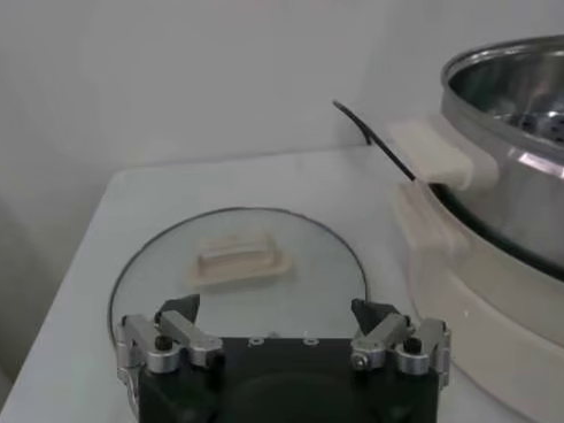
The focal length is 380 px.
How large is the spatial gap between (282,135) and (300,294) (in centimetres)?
32.4

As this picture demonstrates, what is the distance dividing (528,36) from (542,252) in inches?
21.06

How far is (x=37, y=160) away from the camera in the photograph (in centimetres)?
59.9

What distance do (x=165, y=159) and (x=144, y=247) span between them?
0.702 feet

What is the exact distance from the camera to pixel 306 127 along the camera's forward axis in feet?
2.104

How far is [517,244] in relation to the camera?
24.6 cm

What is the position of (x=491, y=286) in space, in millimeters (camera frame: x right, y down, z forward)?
(147, 53, 276)

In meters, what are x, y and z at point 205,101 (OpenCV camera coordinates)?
(-0.123, -0.173, 0.591)

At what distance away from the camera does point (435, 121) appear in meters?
0.289

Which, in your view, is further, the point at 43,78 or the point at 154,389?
the point at 43,78

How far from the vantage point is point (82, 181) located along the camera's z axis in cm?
63.0

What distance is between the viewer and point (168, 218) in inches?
20.30

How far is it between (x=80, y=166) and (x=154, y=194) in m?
0.163

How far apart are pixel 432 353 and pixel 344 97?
528 mm

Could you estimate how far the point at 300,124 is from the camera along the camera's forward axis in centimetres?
63.7

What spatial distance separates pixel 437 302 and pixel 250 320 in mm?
174

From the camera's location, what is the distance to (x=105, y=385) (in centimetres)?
33.0

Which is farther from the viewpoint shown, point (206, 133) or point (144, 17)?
point (206, 133)

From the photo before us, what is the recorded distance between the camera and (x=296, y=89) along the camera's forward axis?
602 mm

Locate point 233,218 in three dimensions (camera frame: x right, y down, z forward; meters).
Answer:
(-0.066, 0.010, 0.507)

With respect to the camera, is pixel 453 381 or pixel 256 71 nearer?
pixel 453 381

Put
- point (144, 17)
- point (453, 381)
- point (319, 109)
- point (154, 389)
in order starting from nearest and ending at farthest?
point (154, 389) → point (453, 381) → point (144, 17) → point (319, 109)

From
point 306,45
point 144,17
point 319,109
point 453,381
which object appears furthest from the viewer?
point 319,109
